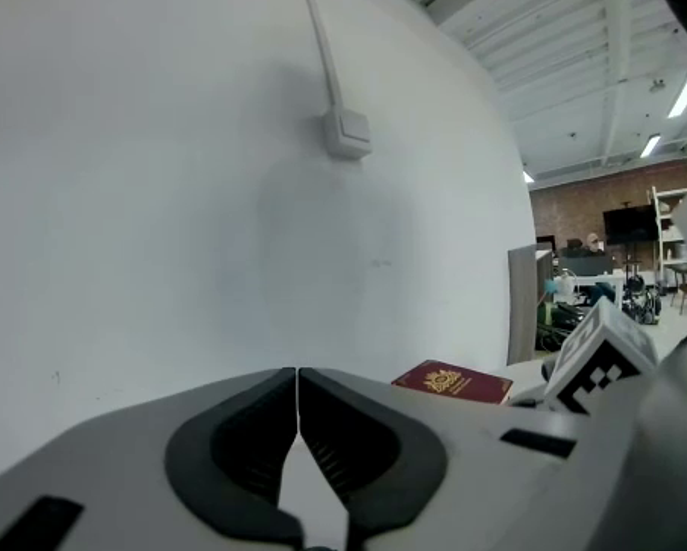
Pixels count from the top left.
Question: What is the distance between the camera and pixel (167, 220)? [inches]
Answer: 9 inches

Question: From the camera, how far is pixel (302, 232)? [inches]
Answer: 14 inches

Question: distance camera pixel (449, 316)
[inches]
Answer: 26 inches

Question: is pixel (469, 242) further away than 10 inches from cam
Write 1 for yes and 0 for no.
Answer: 1

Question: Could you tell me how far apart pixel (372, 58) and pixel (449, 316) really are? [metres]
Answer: 0.77 metres

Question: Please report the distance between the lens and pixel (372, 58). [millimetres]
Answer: 499 millimetres

